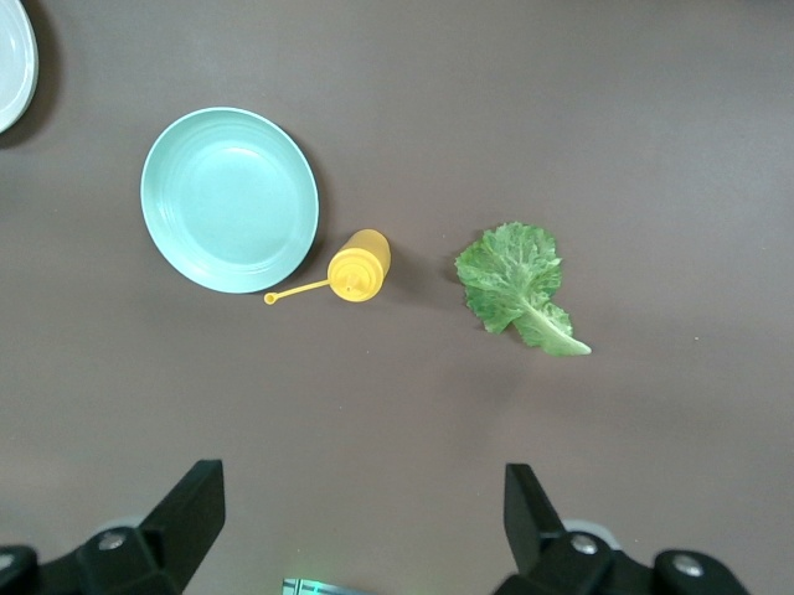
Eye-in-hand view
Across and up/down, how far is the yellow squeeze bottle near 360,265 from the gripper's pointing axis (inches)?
It's 0.8 in left and 2.4 in up in the gripper's frame.
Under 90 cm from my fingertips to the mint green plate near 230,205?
Yes.
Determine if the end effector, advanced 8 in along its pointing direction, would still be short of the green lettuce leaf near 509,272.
Yes.
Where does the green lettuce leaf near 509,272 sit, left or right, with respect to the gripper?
For the green lettuce leaf near 509,272, it's right.
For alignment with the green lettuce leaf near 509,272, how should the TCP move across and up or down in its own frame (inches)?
The alignment correction needed for the green lettuce leaf near 509,272 in the end effector's frame is 5.3 in right and 1.9 in up.
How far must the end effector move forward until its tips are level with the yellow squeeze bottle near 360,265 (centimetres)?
24.9 cm from the fingertips.
